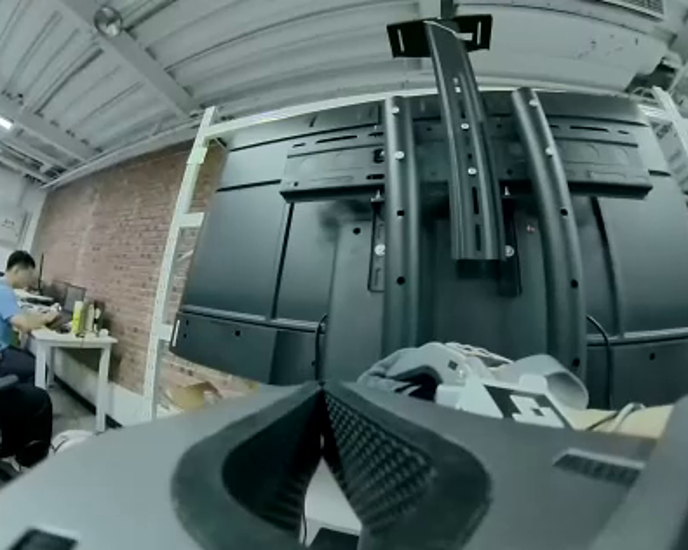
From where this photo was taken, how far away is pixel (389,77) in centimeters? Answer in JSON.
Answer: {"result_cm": 144.7}
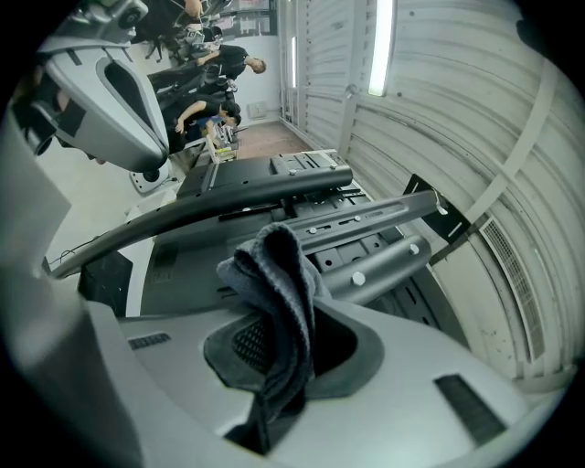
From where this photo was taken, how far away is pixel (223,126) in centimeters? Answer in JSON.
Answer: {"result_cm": 222.0}
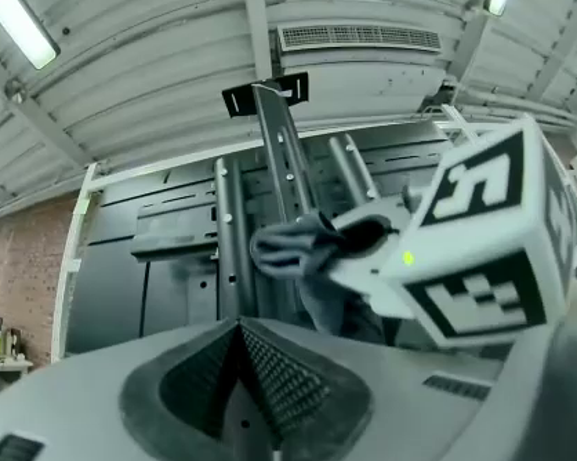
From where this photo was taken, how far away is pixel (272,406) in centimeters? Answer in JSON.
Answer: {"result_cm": 8.0}
